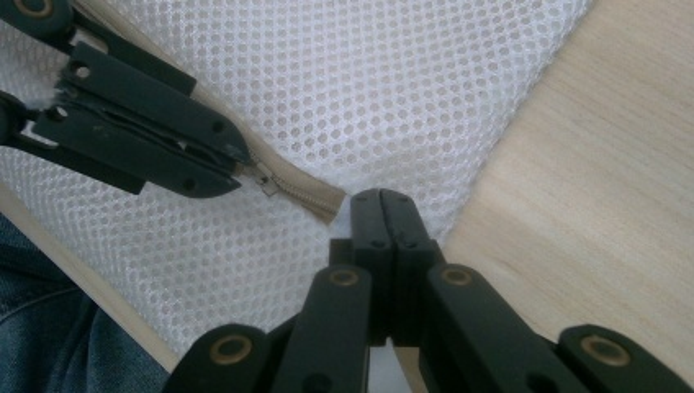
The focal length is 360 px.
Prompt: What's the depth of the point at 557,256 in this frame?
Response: 4.2 in.

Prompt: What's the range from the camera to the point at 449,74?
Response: 4.4 in.

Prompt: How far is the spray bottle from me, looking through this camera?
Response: Spray bottle not visible.

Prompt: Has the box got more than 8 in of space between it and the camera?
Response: Box not visible.

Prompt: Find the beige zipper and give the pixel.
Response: 298,195

